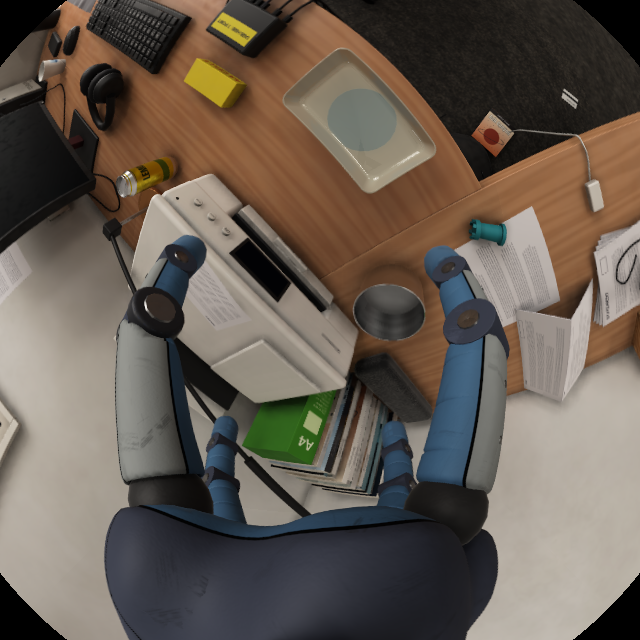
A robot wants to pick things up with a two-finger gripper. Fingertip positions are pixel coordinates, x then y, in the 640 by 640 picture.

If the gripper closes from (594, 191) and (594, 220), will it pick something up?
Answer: No

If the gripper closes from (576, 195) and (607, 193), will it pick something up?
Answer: Yes

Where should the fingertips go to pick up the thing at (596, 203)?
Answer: [[575, 193], [605, 179]]

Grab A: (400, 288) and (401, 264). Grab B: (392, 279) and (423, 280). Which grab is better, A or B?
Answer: A

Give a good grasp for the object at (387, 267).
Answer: [[393, 288], [401, 262]]

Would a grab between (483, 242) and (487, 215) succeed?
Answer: Yes

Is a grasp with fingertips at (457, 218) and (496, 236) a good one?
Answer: No

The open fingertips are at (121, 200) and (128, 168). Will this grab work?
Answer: No

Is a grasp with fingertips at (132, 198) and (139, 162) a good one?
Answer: Yes

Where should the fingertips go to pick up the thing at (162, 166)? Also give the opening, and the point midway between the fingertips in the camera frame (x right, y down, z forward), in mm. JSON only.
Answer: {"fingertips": [[130, 163], [140, 197]], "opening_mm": 74, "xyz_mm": [-340, -257, 310]}

